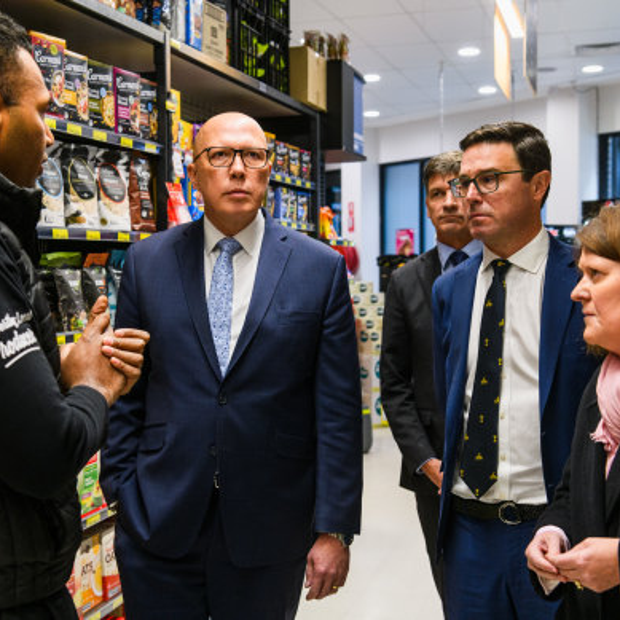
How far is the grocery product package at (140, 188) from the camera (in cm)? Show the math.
Opposite edges: (140, 155), (142, 232)
True size ≈ 33.1 cm
Apparent size = √((142 − 140)² + (232 − 155)²) = 77 px
Focal length ≈ 740 px
Depth = focal length × true size ÷ apparent size = 740 × 33.1 ÷ 77 = 318.1 cm
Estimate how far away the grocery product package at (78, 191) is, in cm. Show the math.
Opposite edges: (76, 144), (83, 227)
True size ≈ 32.5 cm
Apparent size = √((83 − 76)² + (227 − 144)²) = 83 px
Depth = focal length × true size ÷ apparent size = 740 × 32.5 ÷ 83 = 289.8 cm
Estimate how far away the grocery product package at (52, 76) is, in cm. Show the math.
Opposite edges: (44, 33), (63, 118)
True size ≈ 31.2 cm
Apparent size = √((63 − 44)² + (118 − 33)²) = 87 px
Depth = focal length × true size ÷ apparent size = 740 × 31.2 ÷ 87 = 265.4 cm
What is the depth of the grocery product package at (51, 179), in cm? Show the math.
Opposite edges: (56, 142), (59, 227)
True size ≈ 31.5 cm
Apparent size = √((59 − 56)² + (227 − 142)²) = 85 px
Depth = focal length × true size ÷ apparent size = 740 × 31.5 ÷ 85 = 274.2 cm
